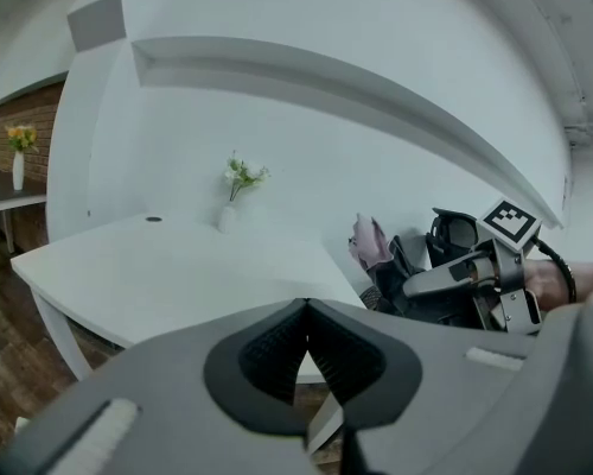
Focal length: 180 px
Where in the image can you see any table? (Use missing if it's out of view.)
(163, 265)

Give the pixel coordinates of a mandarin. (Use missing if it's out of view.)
missing

